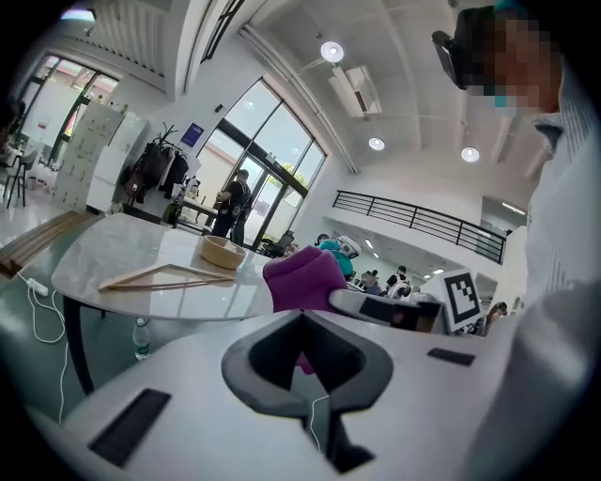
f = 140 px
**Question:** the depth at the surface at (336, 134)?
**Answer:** About 4.01 metres.

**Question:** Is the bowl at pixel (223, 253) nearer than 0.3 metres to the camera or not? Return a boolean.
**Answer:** False

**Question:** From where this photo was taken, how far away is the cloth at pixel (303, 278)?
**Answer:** About 0.18 metres.

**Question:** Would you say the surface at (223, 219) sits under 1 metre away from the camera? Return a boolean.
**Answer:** False

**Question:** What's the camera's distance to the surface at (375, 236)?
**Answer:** About 4.64 metres.

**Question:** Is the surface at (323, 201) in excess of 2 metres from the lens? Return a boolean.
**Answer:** True

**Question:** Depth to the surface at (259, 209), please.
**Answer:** About 4.04 metres.

